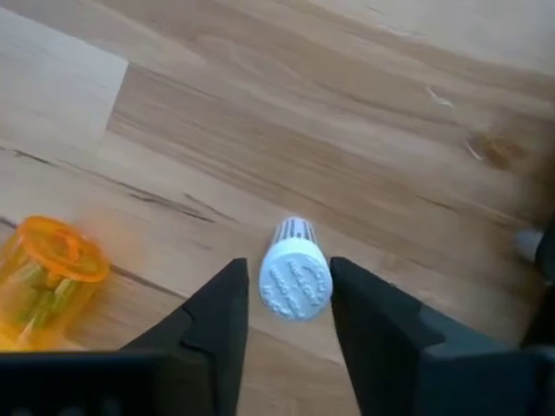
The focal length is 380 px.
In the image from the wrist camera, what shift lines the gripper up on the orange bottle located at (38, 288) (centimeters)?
10.3 to the left; 3.0 down
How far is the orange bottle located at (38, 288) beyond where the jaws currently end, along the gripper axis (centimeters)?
3.9
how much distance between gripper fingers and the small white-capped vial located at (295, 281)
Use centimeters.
1.3
